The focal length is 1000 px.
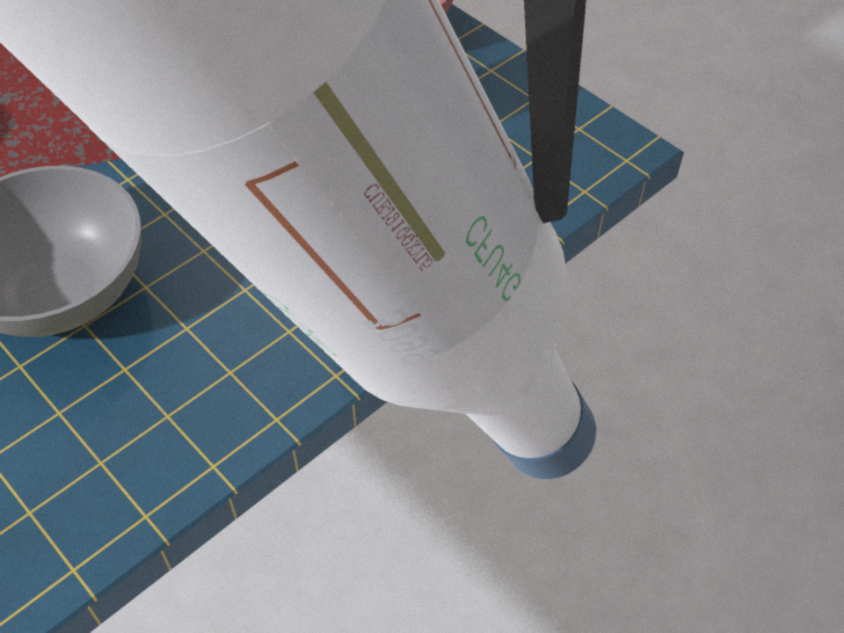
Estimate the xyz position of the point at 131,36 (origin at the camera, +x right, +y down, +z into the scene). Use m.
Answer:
(-0.037, -0.036, 0.128)

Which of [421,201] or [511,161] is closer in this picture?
[421,201]

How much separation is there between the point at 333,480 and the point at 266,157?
49.21 inches

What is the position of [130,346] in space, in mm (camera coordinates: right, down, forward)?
(-180, 19, 618)

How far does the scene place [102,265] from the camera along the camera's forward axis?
65.1 cm

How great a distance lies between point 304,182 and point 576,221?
1.780ft

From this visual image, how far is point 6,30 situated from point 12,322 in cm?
47.4

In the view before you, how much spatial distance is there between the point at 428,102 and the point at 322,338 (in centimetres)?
6.2

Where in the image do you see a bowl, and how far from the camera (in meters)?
(63, 248), 0.660 meters

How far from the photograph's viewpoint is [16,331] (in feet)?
1.907

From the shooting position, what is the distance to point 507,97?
0.759 meters

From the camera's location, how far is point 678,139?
1.784m

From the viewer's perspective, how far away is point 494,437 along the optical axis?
28.6cm

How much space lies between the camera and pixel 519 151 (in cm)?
72.4

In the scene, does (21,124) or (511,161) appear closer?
(511,161)

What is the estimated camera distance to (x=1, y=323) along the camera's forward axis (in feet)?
1.874

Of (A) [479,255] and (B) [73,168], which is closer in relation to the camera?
(A) [479,255]

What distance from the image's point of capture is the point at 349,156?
0.511ft
